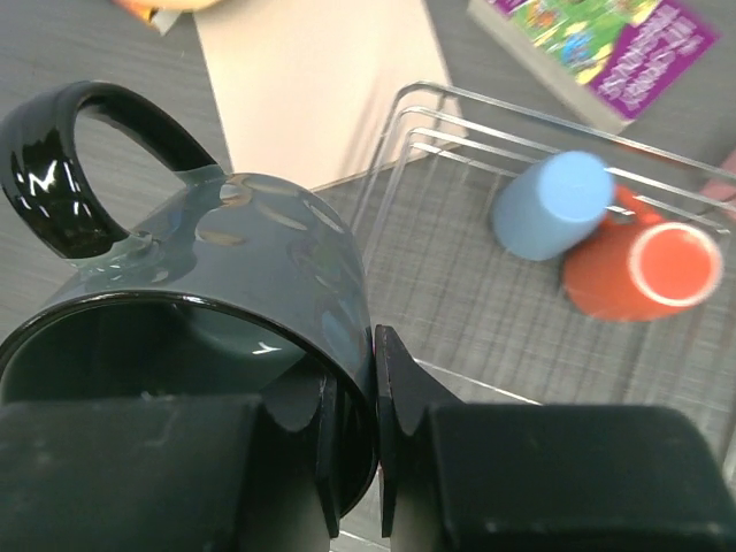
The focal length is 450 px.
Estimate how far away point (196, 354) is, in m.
0.152
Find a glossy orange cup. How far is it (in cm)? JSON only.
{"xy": [648, 269], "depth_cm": 30.6}
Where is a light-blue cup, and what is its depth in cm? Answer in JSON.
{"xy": [553, 204], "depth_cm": 31.1}
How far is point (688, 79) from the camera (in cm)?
43.8
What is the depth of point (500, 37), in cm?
44.8
